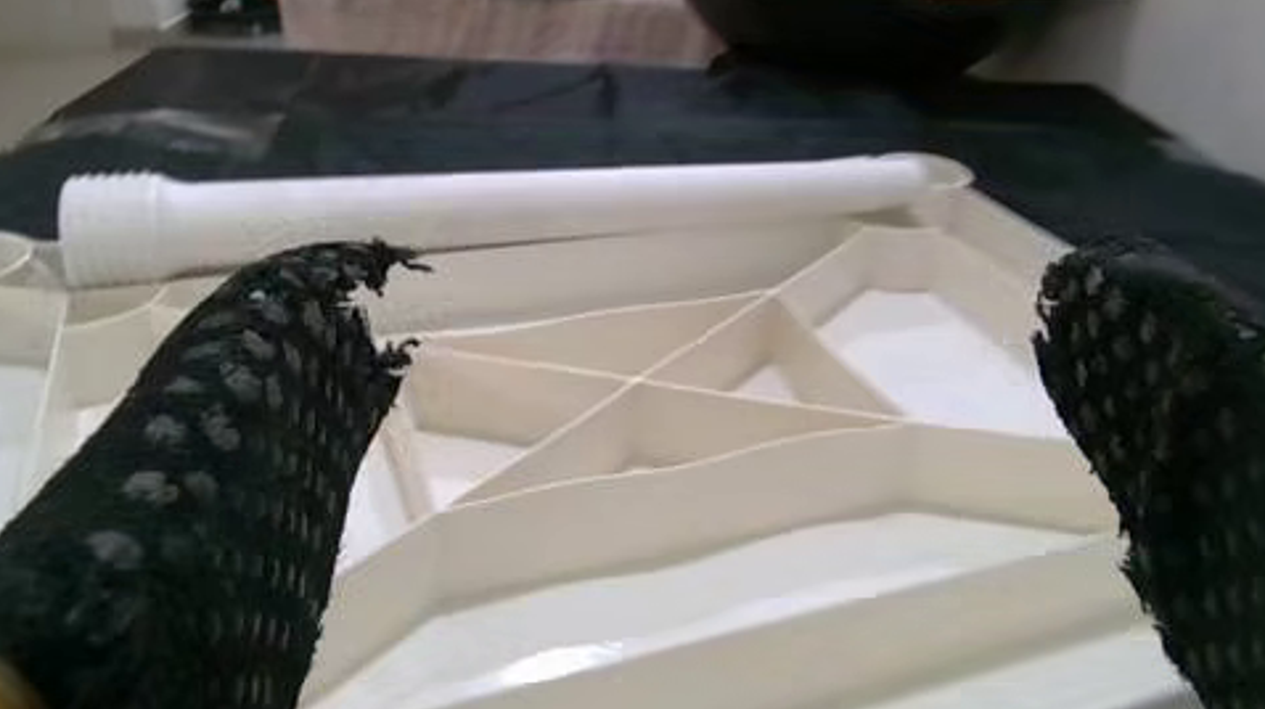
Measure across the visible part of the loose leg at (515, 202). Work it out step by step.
Actual span ≈ 42.1 cm
Endpoints: (58, 235), (966, 170)
Apparent span = √((966 − 58)² + (235 − 170)²) = 910 px
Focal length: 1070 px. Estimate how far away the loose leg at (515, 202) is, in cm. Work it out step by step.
Distance from the camera = focal length × actual span / apparent span = 1070 × 42.1 / 910 = 49.5 cm
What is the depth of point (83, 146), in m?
0.66
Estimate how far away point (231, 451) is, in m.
0.07
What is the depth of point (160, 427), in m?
0.07
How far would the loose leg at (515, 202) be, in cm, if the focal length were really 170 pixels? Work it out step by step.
Distance from the camera = focal length × actual span / apparent span = 170 × 42.1 / 910 = 7.9 cm
